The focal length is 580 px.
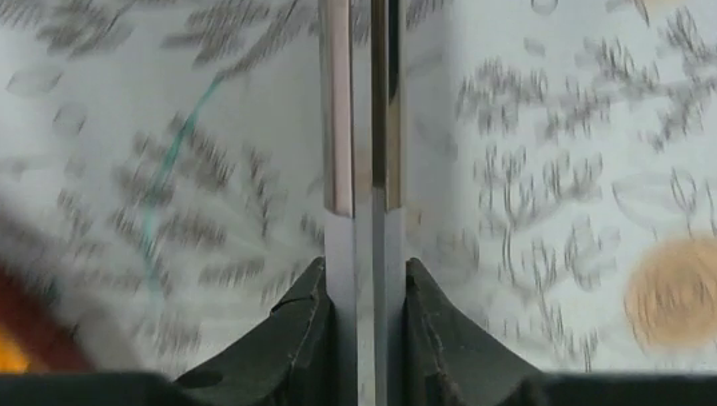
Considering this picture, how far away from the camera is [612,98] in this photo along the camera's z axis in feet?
0.479

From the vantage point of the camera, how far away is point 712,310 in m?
0.172

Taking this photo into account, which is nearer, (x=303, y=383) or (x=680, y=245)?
(x=303, y=383)

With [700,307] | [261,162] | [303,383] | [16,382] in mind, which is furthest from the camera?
[700,307]

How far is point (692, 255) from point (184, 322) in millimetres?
145

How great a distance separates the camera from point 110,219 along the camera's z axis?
0.481ft

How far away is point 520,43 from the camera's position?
139 mm

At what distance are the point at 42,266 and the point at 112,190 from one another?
29 mm

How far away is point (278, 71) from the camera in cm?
13.7

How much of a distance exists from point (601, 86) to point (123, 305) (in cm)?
13.7

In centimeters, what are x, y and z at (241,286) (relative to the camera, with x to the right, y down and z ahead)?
(-3.1, 2.2, 15.6)

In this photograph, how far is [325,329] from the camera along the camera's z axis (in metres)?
0.097

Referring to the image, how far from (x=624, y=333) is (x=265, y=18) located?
0.447ft

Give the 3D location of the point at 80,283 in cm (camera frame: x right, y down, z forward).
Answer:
(-7.3, 2.1, 15.2)

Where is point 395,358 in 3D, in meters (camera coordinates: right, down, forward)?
(0.007, 0.028, 0.105)

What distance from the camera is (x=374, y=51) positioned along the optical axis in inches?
4.59

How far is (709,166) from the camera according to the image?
0.155 metres

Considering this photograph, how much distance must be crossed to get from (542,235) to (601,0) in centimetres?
6.2

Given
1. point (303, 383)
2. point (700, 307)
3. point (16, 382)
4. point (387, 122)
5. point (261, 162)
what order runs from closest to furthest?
point (16, 382) < point (303, 383) < point (387, 122) < point (261, 162) < point (700, 307)

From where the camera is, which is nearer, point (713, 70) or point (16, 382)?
point (16, 382)

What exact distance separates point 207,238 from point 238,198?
0.014 m

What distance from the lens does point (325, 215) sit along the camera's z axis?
0.150 m

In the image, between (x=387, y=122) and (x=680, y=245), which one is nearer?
(x=387, y=122)
